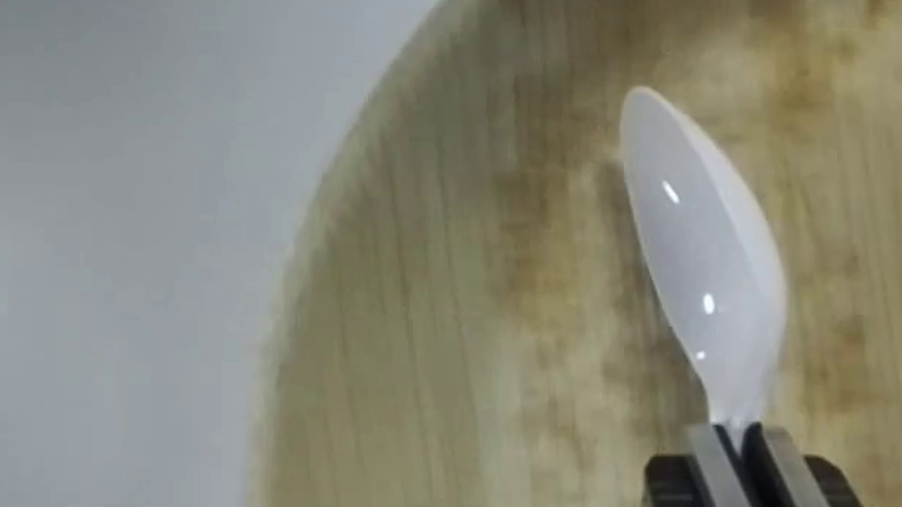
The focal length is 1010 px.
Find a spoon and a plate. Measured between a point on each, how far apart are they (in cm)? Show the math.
Spoon: at (707, 262), depth ≈ 17.2 cm
Plate: at (391, 435), depth ≈ 19.2 cm
Difference in the image plane ≈ 6.4 cm
Depth difference = 19.2 - 17.2 = 2.0 cm
Total distance = √(difference in the image plane² + depth difference²) = √(6.4² + 2.0²) = 6.7 cm
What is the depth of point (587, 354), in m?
0.193
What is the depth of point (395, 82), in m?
0.158
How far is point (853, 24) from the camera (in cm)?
17.5
